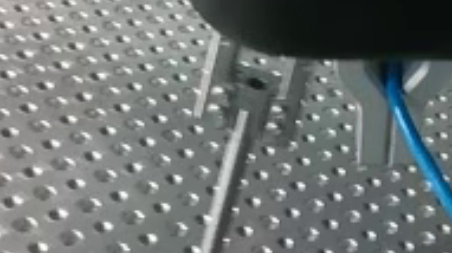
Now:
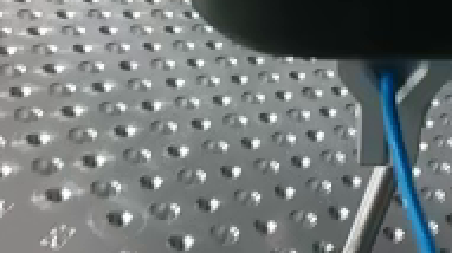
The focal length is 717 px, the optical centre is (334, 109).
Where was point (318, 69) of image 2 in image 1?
[176, 109]
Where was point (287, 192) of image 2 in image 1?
[150, 238]
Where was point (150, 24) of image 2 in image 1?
[24, 83]
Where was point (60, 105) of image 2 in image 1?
out of view
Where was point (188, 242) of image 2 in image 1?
out of view
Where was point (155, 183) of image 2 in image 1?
[40, 248]
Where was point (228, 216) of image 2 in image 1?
out of view
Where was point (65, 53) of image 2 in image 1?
out of view
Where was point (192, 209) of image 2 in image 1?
out of view
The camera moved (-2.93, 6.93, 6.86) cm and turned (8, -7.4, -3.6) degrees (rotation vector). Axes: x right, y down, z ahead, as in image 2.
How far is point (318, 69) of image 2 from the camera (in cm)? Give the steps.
In image 1: (176, 109)
Lens distortion: small
Corrected for the turn = (176, 109) rotated by (-8, 7.4, 3.6) degrees = (267, 202)
Disparity in y = 202 - 69 = 133 px
Pixels from centre = 202 - 109 = 93 px
Depth = (focal length * move down - pixels from centre * move ahead) / disparity = (717 * 6.93 - 93 * 6.86) / 133 = (4968.81 - 637.98) / 133 = 4330.83 / 133 = 32.6 cm
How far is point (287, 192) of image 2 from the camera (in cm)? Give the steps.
In image 1: (150, 238)
Lens distortion: small
Corrected for the turn = (150, 238) rotated by (-8, 7.4, 3.6) degrees = (231, 331)
Disparity in y = 331 - 192 = 139 px
Pixels from centre = 331 - 109 = 222 px
Depth = (focal length * move down - pixels from centre * move ahead) / disparity = (717 * 6.93 - 222 * 6.86) / 139 = (4968.81 - 1522.92) / 139 = 3445.89 / 139 = 24.8 cm
